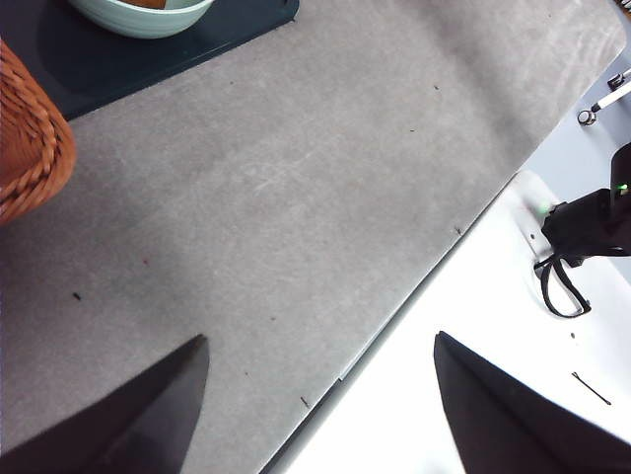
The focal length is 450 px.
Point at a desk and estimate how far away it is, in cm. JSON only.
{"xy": [296, 197], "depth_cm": 35.4}
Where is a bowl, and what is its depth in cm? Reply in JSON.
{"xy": [144, 15], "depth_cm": 27.9}
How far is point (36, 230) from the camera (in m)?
0.265
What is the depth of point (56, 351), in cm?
25.1
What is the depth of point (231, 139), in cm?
34.4
